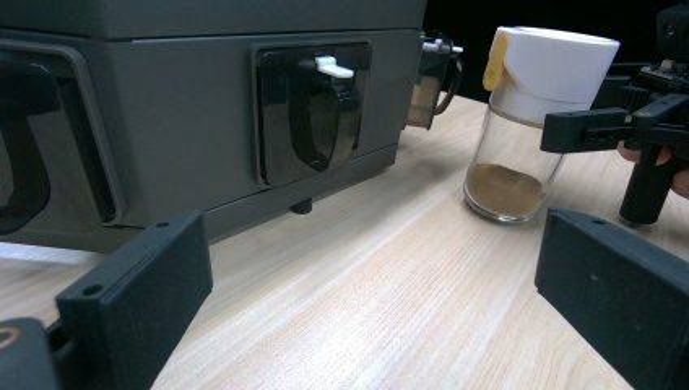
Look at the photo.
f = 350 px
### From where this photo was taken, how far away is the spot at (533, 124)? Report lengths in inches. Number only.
8.4

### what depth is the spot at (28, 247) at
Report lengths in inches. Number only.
7.8

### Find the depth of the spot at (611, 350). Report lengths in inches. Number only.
2.7

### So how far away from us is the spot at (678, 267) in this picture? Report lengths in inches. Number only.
2.4

